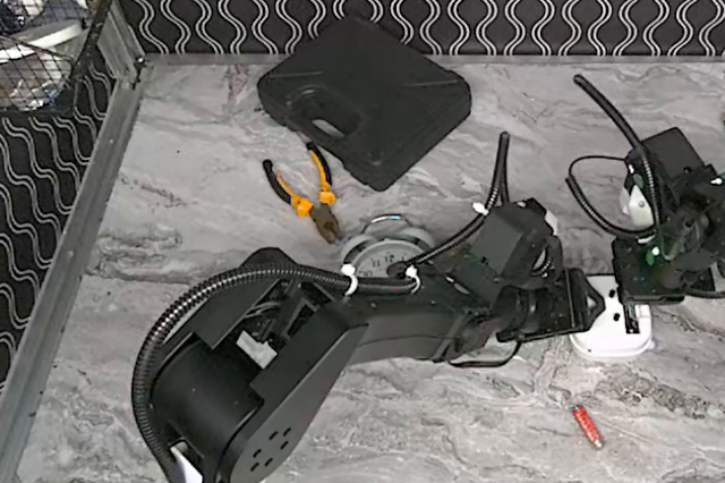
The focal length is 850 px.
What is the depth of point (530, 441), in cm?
88.8
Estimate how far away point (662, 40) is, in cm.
125.1
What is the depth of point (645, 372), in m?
0.94
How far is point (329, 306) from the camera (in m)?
0.53
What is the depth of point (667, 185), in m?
0.77
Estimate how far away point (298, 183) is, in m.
1.09
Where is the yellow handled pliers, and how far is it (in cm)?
(322, 213), 105.5 cm
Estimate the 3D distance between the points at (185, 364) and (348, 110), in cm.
59.7
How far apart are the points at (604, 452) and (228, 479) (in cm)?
48.4
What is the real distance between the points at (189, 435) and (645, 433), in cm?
52.5
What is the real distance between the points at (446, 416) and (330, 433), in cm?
12.4
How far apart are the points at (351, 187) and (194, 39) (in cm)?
37.2
